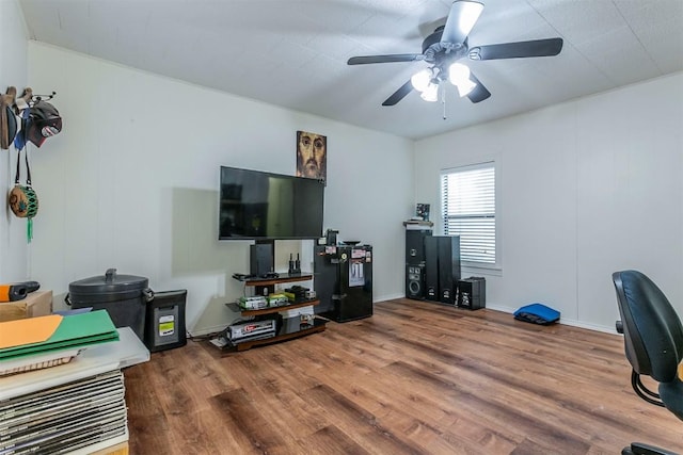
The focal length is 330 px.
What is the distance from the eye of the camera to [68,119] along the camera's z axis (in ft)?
9.13

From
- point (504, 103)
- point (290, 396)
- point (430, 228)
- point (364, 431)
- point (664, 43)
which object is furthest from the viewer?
point (430, 228)

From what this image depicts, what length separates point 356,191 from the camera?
4.78m

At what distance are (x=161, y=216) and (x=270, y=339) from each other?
159cm

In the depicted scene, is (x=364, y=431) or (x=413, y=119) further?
(x=413, y=119)

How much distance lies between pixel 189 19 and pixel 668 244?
15.2ft

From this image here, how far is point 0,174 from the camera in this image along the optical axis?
6.04 ft

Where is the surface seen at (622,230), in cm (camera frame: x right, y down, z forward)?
(295, 3, 345)

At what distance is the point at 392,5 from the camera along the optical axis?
2188 mm

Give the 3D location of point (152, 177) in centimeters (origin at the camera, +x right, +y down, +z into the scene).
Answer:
(-182, -48, 316)

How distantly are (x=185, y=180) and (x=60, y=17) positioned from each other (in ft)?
4.87

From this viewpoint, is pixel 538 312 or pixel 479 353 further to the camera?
pixel 538 312

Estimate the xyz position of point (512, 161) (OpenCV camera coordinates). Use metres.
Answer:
(2.26, -0.87, 4.35)

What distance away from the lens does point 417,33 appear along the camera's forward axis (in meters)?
2.50

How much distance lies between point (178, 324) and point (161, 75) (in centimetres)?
240

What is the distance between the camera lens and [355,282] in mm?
4098

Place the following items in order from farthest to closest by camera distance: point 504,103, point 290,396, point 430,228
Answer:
point 430,228 → point 504,103 → point 290,396

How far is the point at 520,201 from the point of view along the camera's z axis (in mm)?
4270

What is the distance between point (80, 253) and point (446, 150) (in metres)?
4.72

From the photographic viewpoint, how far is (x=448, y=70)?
93.7 inches

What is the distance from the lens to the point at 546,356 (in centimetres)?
285

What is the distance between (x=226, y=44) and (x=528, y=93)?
3129 millimetres

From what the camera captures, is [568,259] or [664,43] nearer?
[664,43]
